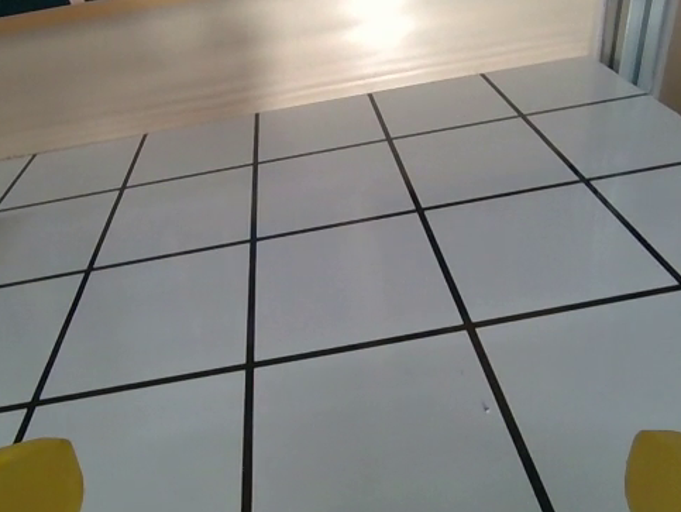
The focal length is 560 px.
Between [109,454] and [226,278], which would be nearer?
[109,454]

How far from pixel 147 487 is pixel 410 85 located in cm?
39.2

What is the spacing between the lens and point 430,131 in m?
0.413

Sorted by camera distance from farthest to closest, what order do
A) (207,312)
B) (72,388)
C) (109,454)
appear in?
(207,312) → (72,388) → (109,454)

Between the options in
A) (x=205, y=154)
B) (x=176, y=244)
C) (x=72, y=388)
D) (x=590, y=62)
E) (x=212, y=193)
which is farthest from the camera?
(x=590, y=62)

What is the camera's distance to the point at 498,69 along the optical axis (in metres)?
0.489

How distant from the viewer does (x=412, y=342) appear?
247 mm

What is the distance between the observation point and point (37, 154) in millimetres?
488

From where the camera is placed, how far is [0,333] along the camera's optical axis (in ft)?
0.961

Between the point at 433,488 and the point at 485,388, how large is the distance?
0.049 meters

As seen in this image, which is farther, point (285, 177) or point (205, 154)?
point (205, 154)

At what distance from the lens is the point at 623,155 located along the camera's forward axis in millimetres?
348

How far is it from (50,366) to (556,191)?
289 mm

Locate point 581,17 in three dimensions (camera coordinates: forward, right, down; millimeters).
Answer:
(471, 204, -202)

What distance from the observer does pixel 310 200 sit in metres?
0.357

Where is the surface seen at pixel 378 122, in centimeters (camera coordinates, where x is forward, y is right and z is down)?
(43.8, 3.0, -10.5)

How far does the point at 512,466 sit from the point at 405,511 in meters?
0.041

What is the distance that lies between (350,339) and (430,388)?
0.151ft

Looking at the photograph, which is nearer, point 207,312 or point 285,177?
point 207,312

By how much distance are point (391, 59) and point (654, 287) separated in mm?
303

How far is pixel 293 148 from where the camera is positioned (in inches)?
16.63

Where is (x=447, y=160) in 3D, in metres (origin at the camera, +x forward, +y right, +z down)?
(0.375, 0.072, -0.064)

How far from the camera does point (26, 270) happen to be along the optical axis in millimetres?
339
